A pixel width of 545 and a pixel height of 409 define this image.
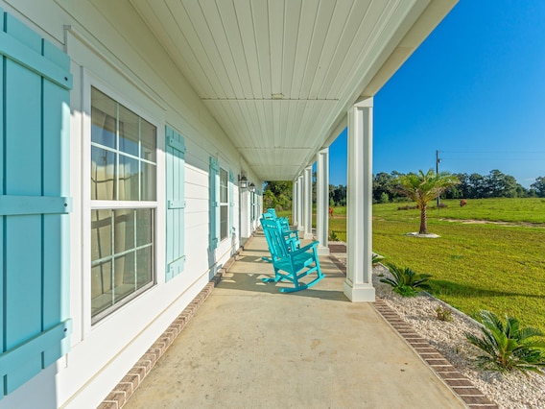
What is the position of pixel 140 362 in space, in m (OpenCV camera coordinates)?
(-0.97, 1.16, 1.97)

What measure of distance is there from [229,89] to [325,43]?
1.39 metres

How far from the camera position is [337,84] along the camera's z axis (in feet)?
10.1

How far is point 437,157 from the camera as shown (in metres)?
25.6

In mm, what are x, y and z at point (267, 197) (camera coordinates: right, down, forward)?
(-493, -689, 25194)

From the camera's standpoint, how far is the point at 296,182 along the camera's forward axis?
526 inches

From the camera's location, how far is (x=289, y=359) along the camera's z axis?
2126 mm

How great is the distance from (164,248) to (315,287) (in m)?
2.33

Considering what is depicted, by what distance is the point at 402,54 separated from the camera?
2374mm

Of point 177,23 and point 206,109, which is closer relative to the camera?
point 177,23

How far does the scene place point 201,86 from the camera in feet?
10.6

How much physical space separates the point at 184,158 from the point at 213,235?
1550 millimetres

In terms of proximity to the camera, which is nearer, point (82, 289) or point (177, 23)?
point (82, 289)

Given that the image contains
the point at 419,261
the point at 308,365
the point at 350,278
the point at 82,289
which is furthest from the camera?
the point at 419,261

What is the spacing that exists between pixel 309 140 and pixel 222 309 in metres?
4.01

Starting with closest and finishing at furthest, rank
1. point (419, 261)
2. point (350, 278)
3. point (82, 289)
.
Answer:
1. point (82, 289)
2. point (350, 278)
3. point (419, 261)

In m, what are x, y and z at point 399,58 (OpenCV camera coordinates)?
(1.17, -1.35, 2.44)

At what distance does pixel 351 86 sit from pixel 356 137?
594mm

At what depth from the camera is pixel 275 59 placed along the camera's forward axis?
8.33 ft

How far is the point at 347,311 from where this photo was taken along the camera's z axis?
304 cm

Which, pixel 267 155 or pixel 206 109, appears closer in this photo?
pixel 206 109

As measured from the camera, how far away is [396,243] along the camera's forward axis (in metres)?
9.16

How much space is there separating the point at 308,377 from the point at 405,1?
107 inches
